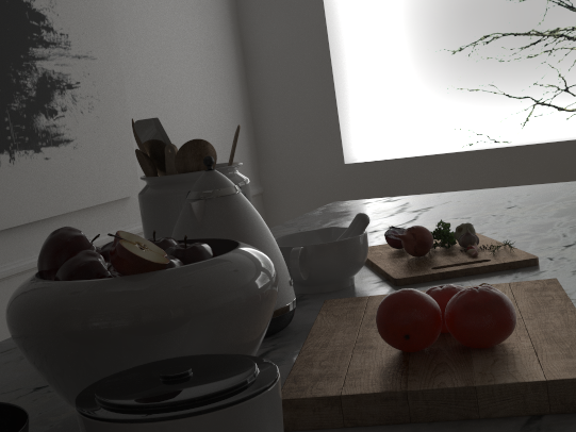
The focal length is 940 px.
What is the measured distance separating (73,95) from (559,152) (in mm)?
2105

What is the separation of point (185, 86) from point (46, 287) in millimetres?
3309

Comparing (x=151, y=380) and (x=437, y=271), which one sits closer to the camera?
(x=151, y=380)

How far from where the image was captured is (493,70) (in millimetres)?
4589

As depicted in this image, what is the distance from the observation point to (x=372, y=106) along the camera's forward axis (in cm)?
485

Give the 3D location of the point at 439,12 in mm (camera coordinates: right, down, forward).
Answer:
(738, -999, 4642)

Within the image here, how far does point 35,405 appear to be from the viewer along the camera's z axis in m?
1.03

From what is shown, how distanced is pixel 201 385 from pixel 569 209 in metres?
1.40

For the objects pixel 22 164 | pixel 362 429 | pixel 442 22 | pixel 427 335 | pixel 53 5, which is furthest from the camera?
pixel 442 22

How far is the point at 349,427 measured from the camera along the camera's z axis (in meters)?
0.84

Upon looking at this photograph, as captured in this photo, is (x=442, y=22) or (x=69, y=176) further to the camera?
(x=442, y=22)

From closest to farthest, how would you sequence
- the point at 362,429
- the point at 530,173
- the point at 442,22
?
the point at 362,429 < the point at 530,173 < the point at 442,22

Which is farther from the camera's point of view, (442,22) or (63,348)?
(442,22)

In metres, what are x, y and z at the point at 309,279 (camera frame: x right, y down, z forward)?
(0.03, 0.09, 1.41)

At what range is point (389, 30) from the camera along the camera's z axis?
4758 mm

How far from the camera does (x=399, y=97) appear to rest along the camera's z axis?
479cm

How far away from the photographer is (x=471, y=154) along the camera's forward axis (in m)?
4.28

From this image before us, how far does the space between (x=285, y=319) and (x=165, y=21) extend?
9.80 feet

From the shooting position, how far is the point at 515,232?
68.5 inches

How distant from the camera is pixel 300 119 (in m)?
4.58

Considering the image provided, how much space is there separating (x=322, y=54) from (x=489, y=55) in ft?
2.66

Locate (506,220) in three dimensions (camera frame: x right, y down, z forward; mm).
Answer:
(430, 9, 1892)

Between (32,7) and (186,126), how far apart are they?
43.4 inches
